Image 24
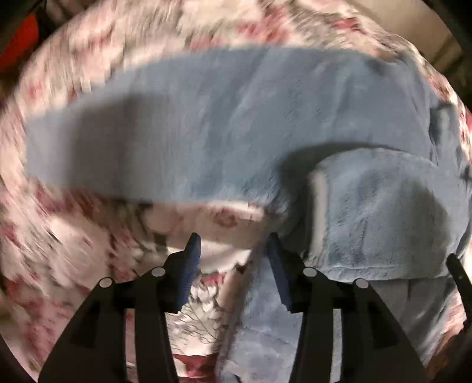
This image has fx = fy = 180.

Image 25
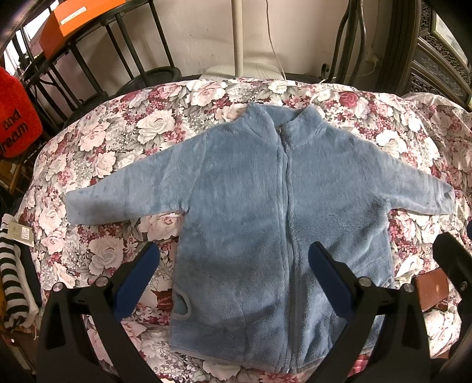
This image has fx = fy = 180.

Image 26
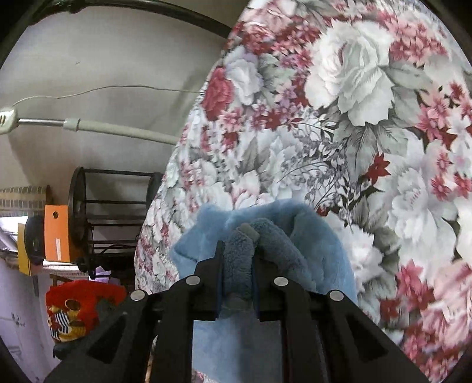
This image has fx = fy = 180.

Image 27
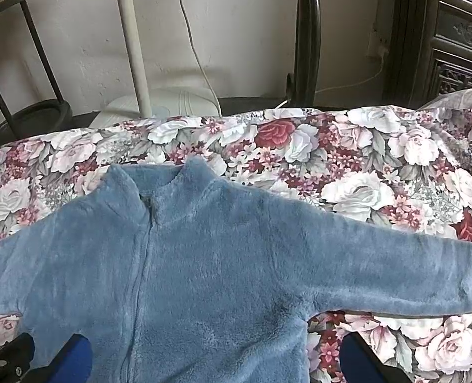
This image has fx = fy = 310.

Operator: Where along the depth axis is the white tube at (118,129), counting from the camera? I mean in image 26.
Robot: Estimated at 16.5 in.
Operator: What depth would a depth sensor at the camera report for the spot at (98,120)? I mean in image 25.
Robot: The camera is 15.1 in from the spot at (98,120).
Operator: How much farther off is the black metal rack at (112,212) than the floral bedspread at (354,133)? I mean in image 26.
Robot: Close to 34.6 in.
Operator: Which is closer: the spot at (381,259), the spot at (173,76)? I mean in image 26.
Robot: That would be the spot at (381,259).
